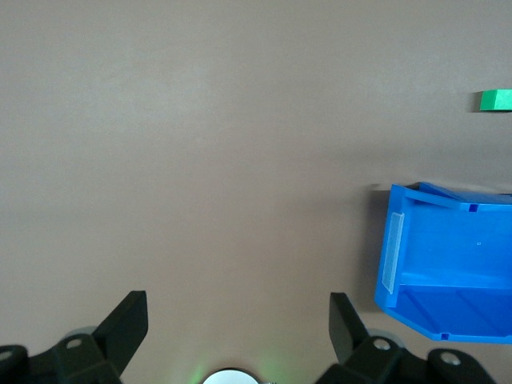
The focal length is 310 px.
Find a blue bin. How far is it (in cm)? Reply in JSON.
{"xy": [445, 280], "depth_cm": 63.6}
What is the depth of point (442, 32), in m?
0.53
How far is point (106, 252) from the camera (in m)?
0.64
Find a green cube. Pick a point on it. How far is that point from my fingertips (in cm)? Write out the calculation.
Where the fingertips would meet: at (238, 312), depth ≈ 16.4 cm
Green cube: at (494, 99), depth ≈ 52.2 cm
Ahead = object depth - fingertip depth = 52.2 - 16.4 = 35.8 cm
Right of the fingertips ≈ 41.2 cm
Down from the fingertips ≈ -22.5 cm
Straight-line distance = √(ahead² + right² + down²) = √(35.8² + 41.2² + (-22.5)²) = 59.0 cm
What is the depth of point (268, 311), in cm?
66.3
